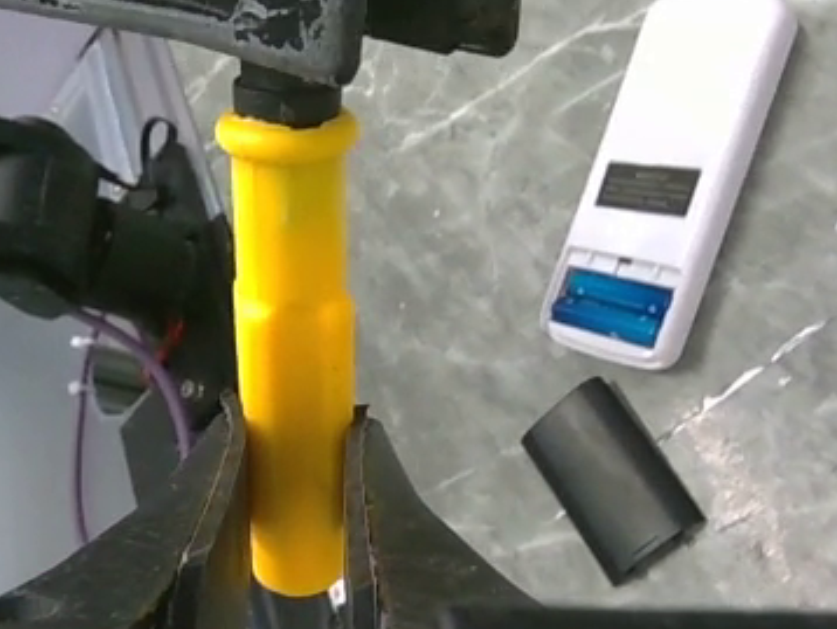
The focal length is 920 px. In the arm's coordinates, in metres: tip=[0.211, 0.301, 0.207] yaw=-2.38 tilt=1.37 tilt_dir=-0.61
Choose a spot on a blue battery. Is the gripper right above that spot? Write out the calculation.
Blue battery: pixel (606, 305)
Spot straight below the gripper: (789, 568)
Offset right in the picture ≈ -0.040 m
Offset up in the picture ≈ 0.095 m
Picture right, in the arm's axes = (cos(yaw), sin(yaw)) = (cos(-2.38), sin(-2.38)) = (-0.724, -0.690)
Picture up, in the arm's axes = (-sin(yaw), cos(yaw)) = (0.690, -0.724)
Move = offset right × picture right + offset up × picture up = -0.040 × (-0.724, -0.690) + 0.095 × (0.690, -0.724) = (0.095, -0.041) m
Target = tip + move = (0.211, 0.301) + (0.095, -0.041) = (0.306, 0.260) m
Length of the move = √(0.095² + (-0.041)²) = 0.103 m
Lined up (within 0.02 m)? 0.103 ≥ 0.02, so no
